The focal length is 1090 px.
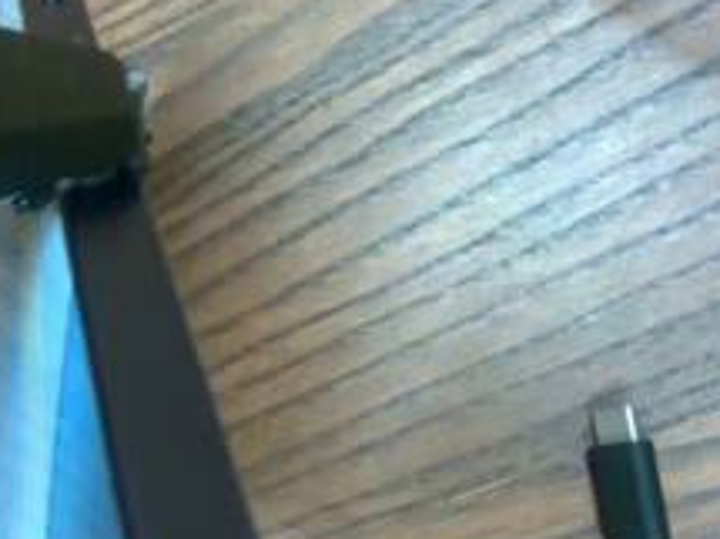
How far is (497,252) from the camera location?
0.775 feet

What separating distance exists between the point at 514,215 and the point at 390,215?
0.025 metres

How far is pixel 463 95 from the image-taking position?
0.791ft

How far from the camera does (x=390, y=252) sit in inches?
9.42

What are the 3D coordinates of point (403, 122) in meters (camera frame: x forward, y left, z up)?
(0.242, -0.008, 0.031)

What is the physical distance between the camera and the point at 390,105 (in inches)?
9.57

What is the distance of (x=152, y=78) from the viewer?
251mm

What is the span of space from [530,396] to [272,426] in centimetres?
5.3

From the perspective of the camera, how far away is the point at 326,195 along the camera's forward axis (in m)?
0.243

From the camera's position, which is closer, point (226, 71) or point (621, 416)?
point (621, 416)

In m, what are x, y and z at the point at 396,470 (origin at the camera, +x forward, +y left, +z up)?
(0.234, -0.007, -0.042)

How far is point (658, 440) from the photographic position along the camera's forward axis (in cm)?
22.8

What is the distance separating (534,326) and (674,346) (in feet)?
0.085

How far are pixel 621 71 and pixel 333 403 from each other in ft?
0.291

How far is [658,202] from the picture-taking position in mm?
233

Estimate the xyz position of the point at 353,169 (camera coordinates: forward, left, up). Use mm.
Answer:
(242, 2, 22)

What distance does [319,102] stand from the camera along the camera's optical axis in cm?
24.5

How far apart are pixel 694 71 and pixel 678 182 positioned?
0.87 inches

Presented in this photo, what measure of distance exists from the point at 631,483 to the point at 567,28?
0.092 metres
